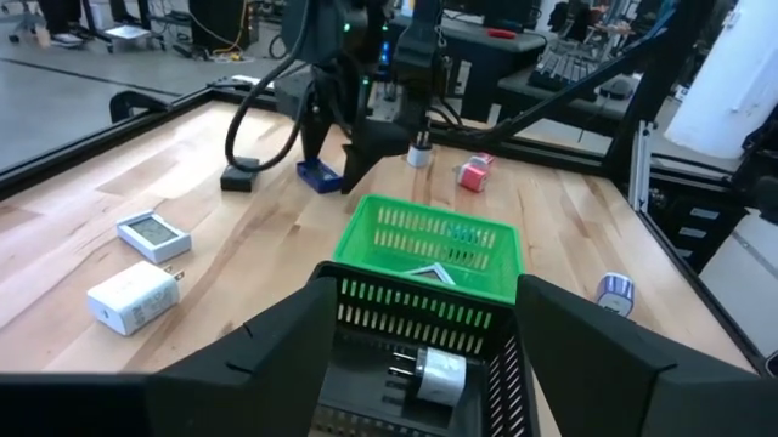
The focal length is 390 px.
If this photo were printed and then turned round through a full circle, which side would the white charger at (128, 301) be on, left or right?
A. left
B. right
=> A
In a sideways sweep starting at the far left edge of the camera view, does the gripper line up with the white charger after or before its current spot?
A. after
B. before
=> B
